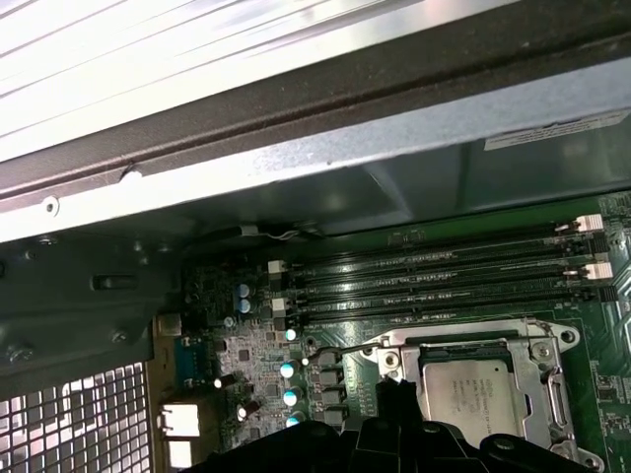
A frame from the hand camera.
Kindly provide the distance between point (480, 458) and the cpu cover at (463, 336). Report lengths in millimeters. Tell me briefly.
About 105 millimetres, straight-line.

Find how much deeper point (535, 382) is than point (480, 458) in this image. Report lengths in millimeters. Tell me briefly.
Close to 82 millimetres.

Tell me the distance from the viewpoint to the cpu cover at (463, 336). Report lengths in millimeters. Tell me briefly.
About 190 millimetres from the camera.

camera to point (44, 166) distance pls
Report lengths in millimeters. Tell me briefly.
Approximately 85 millimetres.

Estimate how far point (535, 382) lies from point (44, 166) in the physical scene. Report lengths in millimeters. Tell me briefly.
They're about 198 millimetres apart.

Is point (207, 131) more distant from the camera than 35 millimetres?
Yes.

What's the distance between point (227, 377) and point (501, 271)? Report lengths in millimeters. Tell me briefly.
About 160 millimetres, straight-line.

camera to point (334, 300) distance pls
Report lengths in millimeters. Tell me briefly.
213 millimetres from the camera.

